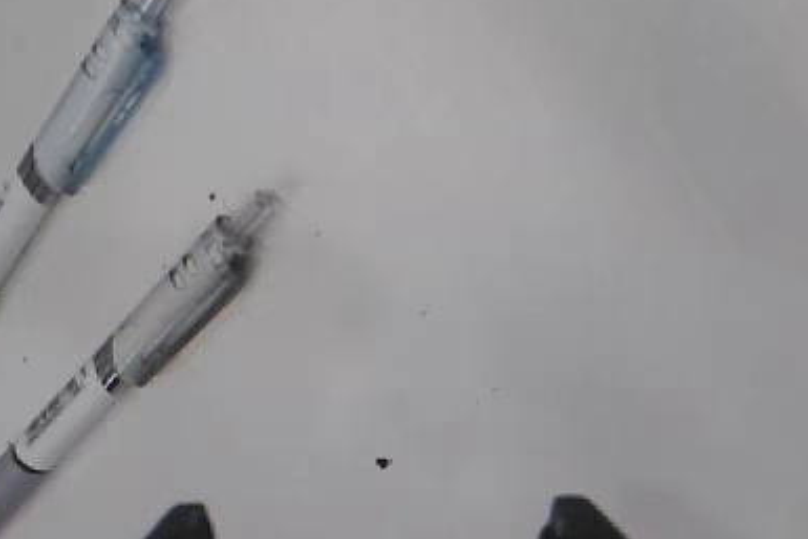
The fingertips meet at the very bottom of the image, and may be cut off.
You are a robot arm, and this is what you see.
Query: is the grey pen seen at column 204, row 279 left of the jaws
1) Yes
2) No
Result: 1)
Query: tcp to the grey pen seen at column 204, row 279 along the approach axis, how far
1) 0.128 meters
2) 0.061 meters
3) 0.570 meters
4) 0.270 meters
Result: 1)
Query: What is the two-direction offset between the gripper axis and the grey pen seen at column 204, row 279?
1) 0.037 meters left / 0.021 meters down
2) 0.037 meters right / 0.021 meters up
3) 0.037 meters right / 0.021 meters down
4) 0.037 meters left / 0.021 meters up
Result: 1)
